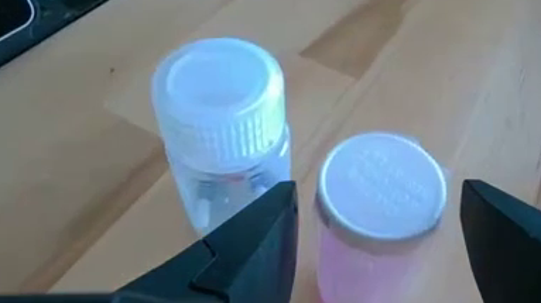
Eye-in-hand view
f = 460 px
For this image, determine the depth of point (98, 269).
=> 149 mm
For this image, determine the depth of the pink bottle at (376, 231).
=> 85 mm
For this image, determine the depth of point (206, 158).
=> 112 mm
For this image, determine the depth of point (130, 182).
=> 168 mm
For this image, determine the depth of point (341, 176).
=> 93 mm
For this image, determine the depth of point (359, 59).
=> 205 mm
